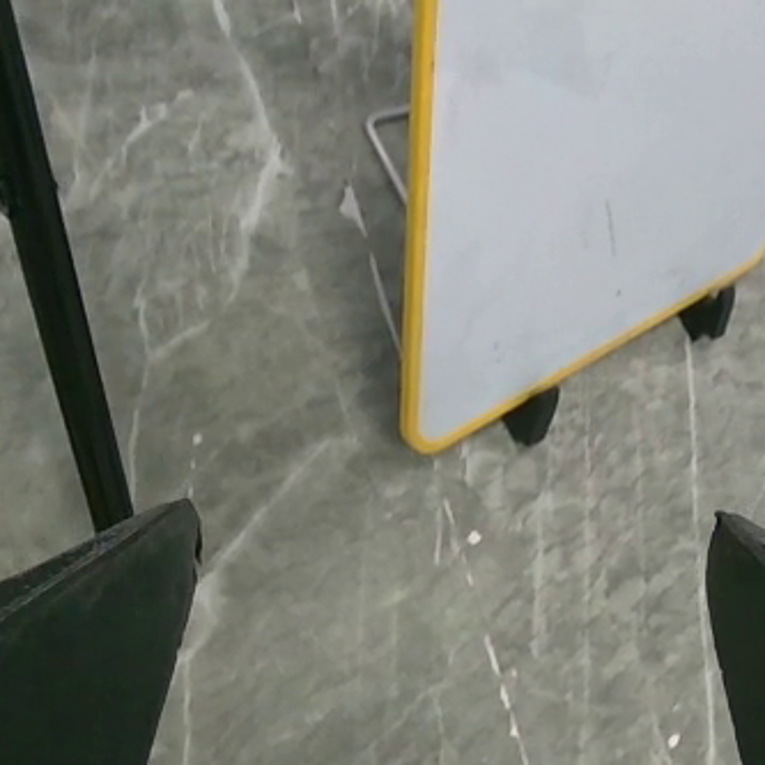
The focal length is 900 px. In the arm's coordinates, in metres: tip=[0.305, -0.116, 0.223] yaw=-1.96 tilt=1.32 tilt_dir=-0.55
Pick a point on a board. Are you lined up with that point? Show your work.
Board: pixel (628, 26)
Spot straight below the gripper: (150, 665)
Gap right in the image ≈ 0.107 m
Gap up in the image ≈ 0.229 m
Image right, in the arm's axes = (cos(yaw), sin(yaw)) = (cos(-1.96), sin(-1.96)) = (-0.379, -0.925)
Image up, in the arm's axes = (-sin(yaw), cos(yaw)) = (0.925, -0.379)
Move = gap right × image right + gap up × image up = 0.107 × (-0.379, -0.925) + 0.229 × (0.925, -0.379) = (0.171, -0.186) m
Goal = tip + move = (0.305, -0.116) + (0.171, -0.186) = (0.476, -0.302) m
Length of the move = √(0.171² + (-0.186)²) = 0.253 m
Lined up (within 0.02 m)? 0.253 ≥ 0.02, so no
